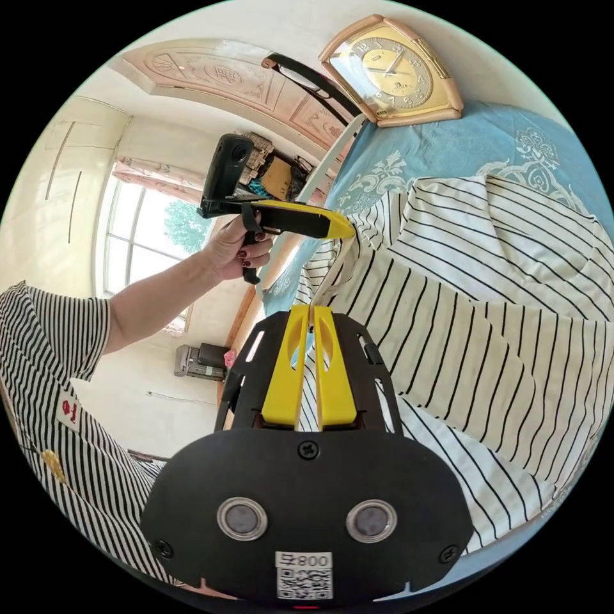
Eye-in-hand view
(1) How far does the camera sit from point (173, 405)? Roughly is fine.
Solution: approx. 212 cm
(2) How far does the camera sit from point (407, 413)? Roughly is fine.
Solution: approx. 20 cm
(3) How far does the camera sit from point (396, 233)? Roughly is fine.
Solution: approx. 29 cm
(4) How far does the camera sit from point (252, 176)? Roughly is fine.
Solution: approx. 131 cm
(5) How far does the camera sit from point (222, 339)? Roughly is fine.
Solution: approx. 298 cm
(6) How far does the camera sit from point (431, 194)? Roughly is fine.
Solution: approx. 23 cm
